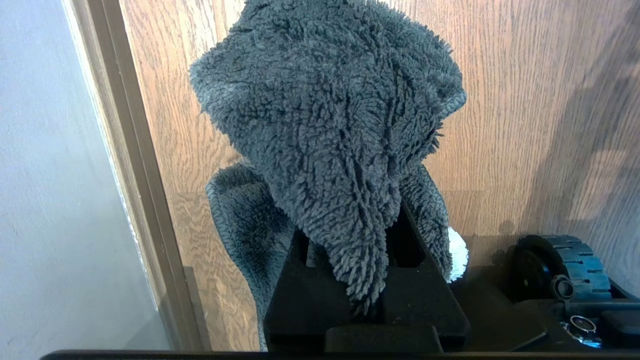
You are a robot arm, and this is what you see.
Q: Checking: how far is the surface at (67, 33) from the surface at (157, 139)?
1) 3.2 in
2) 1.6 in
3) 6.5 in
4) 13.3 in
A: 3
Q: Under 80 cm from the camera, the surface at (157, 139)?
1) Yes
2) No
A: 1
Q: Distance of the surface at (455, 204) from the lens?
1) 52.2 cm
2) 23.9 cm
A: 1
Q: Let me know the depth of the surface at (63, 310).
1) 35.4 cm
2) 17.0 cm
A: 1
